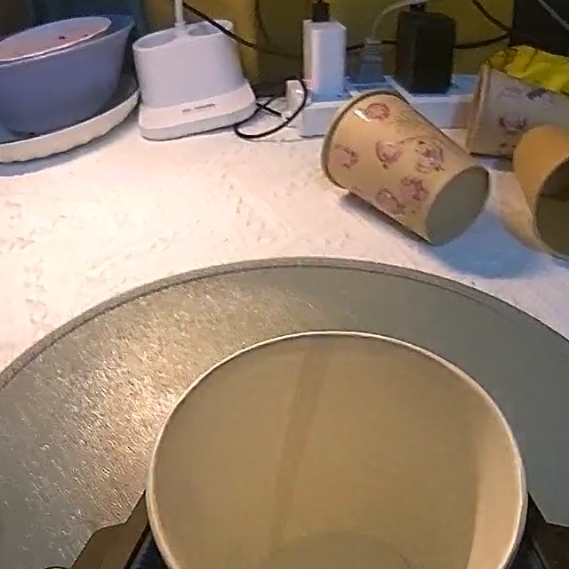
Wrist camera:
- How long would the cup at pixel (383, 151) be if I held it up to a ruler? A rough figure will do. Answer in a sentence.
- I'd say 99 mm.
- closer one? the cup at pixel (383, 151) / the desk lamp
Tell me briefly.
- the cup
